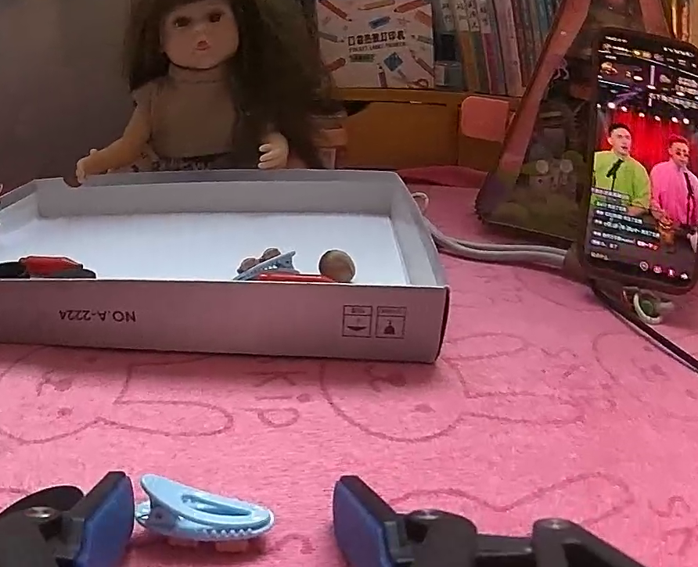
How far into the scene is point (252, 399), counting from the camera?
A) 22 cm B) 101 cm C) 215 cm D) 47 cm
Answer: A)
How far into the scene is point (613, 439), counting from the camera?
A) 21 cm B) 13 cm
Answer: A)
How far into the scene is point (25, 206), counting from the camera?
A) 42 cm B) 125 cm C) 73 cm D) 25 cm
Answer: A)
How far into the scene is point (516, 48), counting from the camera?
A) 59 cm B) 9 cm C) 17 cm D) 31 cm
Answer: A)
